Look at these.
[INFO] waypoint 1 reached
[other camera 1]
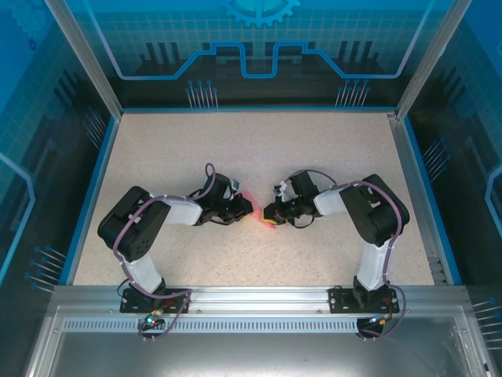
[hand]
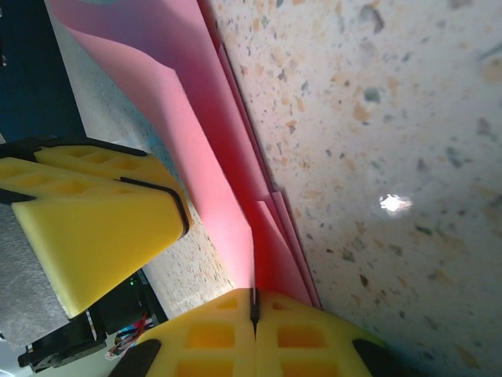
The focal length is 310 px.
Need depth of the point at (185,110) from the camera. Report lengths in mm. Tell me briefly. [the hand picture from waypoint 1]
Estimated at 91 millimetres.
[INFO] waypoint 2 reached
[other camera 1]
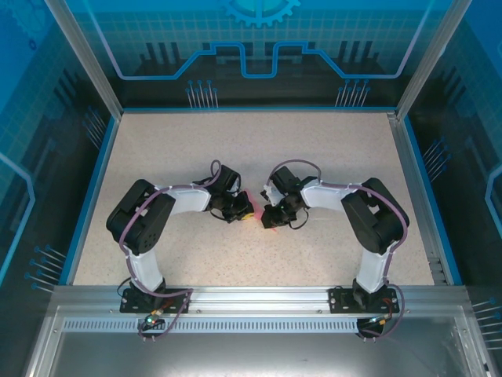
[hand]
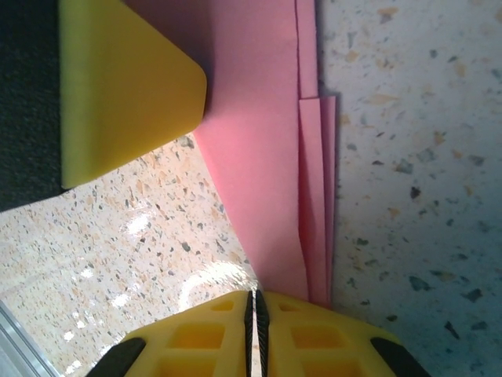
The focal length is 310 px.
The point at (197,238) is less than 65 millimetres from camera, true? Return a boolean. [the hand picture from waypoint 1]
false
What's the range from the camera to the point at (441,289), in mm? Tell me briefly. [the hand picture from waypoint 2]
Approximately 65 millimetres.
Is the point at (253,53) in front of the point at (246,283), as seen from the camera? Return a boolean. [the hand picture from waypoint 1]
true
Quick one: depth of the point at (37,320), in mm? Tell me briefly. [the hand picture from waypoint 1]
About 89 millimetres from the camera.
